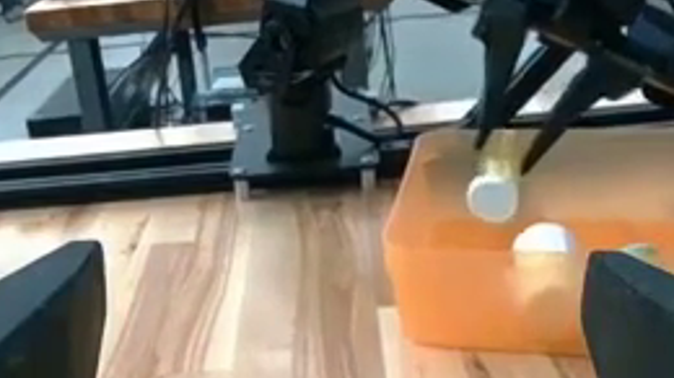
**Question:** is pixel column 265, row 151 closer than 100 cm to the camera
Return a boolean.
**Answer:** true

**Question:** Measure how far pixel column 265, row 151 and pixel column 491, row 299 are from each other.
**Answer:** 32.3 cm

**Question:** What's the z-distance of pixel column 276, row 327 from the camera?
**Answer:** 52.8 cm

**Question:** At what distance from the camera does pixel column 491, row 299 appear?
**Answer:** 47.0 cm

**Question:** Give the depth of pixel column 6, row 314 relative to the camera.
**Answer:** 8.3 cm

**Question:** I'd like the distance from the camera to pixel column 550, row 50.
**Answer:** 53.8 cm

